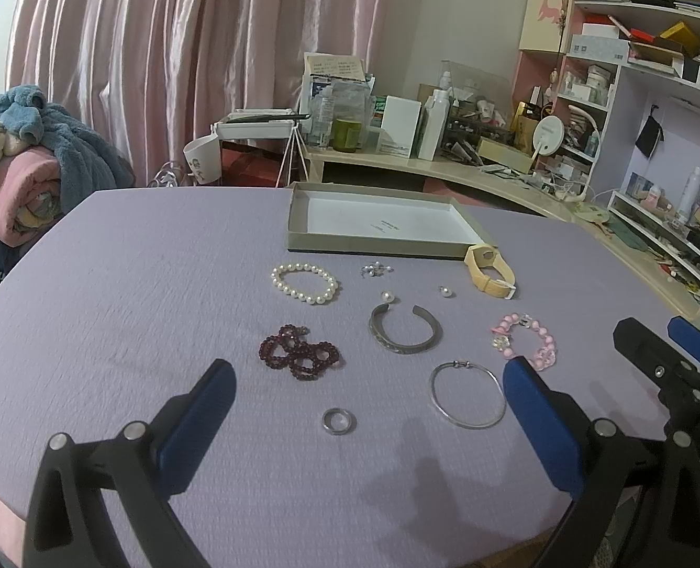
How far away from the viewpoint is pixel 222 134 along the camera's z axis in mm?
719

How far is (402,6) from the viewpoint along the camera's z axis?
0.888 metres

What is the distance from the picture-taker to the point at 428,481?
7.46 inches

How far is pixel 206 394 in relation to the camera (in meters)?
0.087

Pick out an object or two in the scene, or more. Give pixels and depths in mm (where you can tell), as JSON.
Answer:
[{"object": "shallow grey box", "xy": [320, 246], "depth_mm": 403}, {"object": "pearl bracelet", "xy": [303, 283]}, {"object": "table", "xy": [111, 298], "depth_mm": 288}, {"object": "small ring", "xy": [339, 422]}, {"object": "dark red bead strand", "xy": [299, 350]}]

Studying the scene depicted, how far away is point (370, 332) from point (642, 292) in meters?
0.592

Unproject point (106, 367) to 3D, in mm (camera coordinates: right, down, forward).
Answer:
(-220, 76, 220)

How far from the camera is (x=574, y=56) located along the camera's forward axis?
77.1cm

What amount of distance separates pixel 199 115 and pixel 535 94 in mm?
1452

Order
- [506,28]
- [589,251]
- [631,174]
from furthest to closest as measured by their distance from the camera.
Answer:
[506,28] > [631,174] > [589,251]

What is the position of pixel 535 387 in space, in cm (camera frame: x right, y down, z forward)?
(5.7, 3.3, 8.5)

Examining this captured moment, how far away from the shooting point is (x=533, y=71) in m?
1.076

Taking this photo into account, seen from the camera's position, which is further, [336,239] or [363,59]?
[363,59]

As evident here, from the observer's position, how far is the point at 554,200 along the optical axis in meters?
0.915

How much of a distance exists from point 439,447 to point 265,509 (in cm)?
13.2

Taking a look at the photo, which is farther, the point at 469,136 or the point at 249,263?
the point at 469,136

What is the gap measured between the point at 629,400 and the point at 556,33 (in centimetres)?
136.1

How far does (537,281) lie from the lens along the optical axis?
42.3cm
